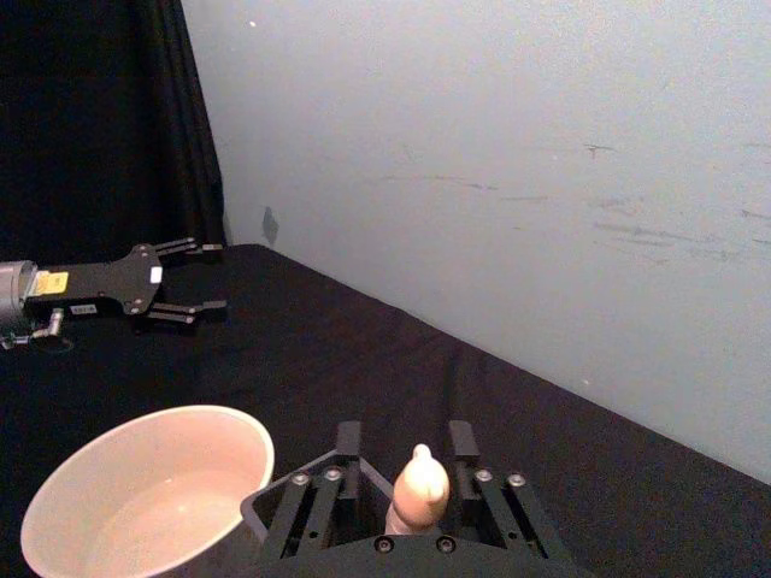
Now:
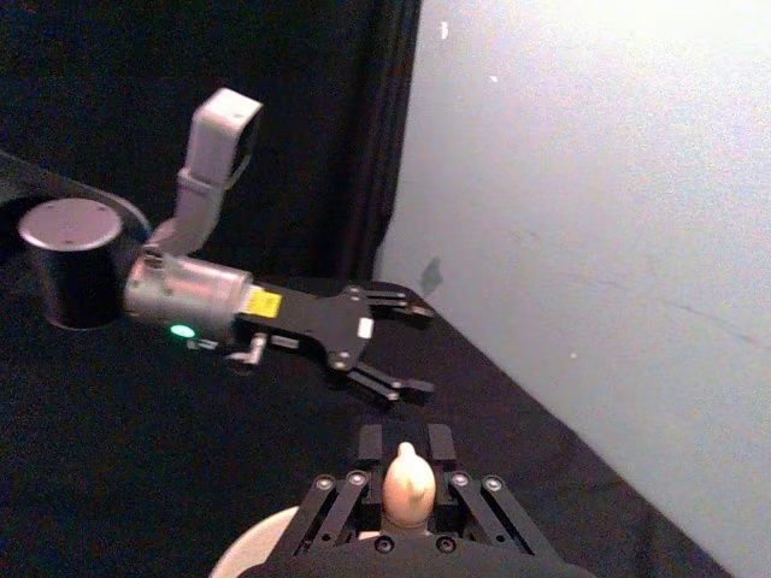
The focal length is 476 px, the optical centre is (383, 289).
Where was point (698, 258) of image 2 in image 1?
[430, 134]
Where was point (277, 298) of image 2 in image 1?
[66, 274]
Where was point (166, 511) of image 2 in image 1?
[24, 488]
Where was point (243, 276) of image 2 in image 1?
[22, 265]
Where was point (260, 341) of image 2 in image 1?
[58, 315]
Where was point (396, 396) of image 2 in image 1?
[193, 319]
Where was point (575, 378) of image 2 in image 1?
[390, 267]
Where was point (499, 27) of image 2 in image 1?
out of view
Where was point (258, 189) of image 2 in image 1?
[73, 194]
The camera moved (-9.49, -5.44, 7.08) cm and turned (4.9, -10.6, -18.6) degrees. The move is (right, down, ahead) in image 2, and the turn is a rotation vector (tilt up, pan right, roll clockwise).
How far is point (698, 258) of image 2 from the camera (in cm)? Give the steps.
In image 1: (430, 134)
Lens distortion: small
Without the rotation = (430, 134) rotated by (-4.9, 10.6, 18.6) degrees = (560, 209)
Shift in x = 560 - 698 = -138 px
Pixels from centre = 560 - 383 = 177 px
Depth = (focal length * move right - pixels from centre * move ahead) / shift = (476 * (-9.49) - 177 * 7.08) / (-138) = (-4517.24 - 1253.16) / (-138) = -5770.4 / (-138) = 41.8 cm
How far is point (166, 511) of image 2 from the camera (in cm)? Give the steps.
In image 1: (24, 488)
Lens distortion: small
Without the rotation = (24, 488) rotated by (-4.9, 10.6, 18.6) degrees = (94, 408)
Shift in y = 408 - 511 = -103 px
Pixels from centre = 408 - 289 = 119 px
Depth = (focal length * move down - pixels from centre * move ahead) / shift = (476 * (-5.44) - 119 * 7.08) / (-103) = (-2589.44 - 842.52) / (-103) = -3431.96 / (-103) = 33.3 cm
